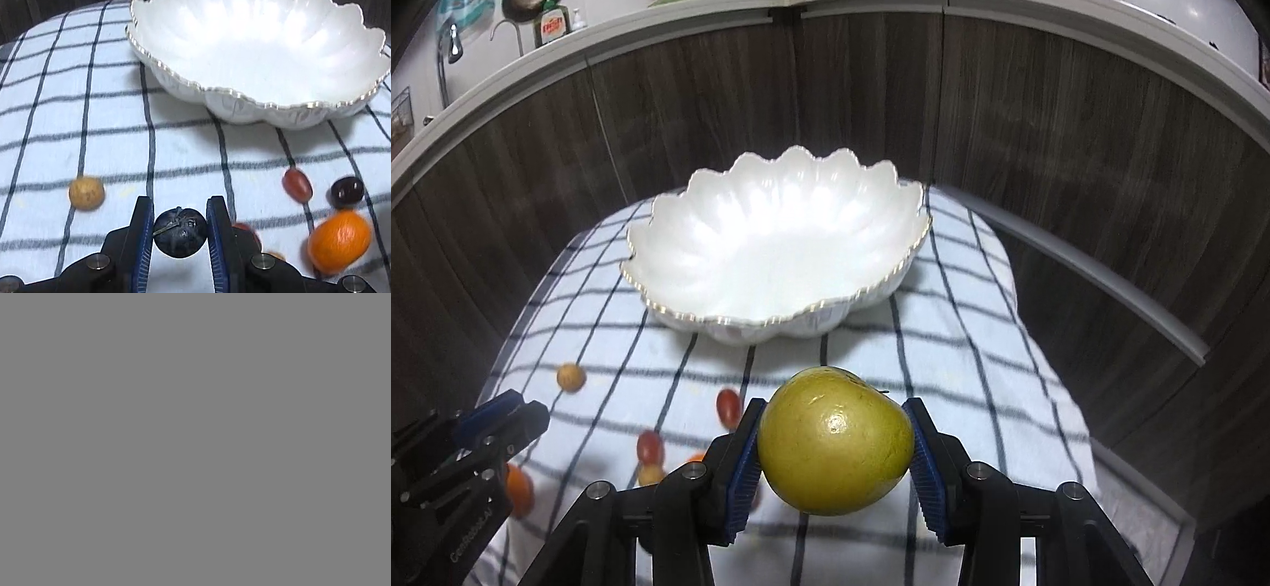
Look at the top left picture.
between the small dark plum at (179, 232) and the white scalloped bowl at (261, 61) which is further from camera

Probably the white scalloped bowl.

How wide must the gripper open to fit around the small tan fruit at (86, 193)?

That'd be about 0.028 m.

